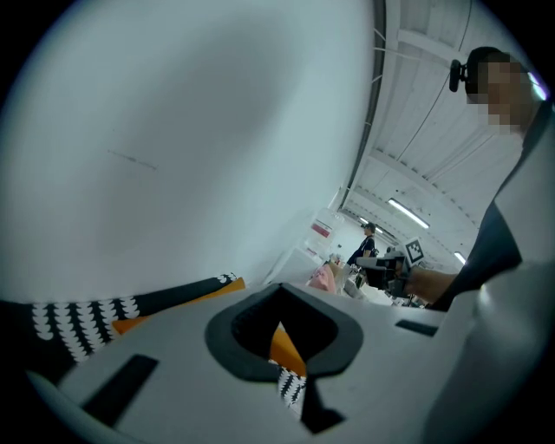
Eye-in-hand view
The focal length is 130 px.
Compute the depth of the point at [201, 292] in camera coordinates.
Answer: 43.2 cm
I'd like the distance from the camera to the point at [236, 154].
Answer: 31.4 cm
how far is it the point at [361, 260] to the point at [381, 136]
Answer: 238.1 cm
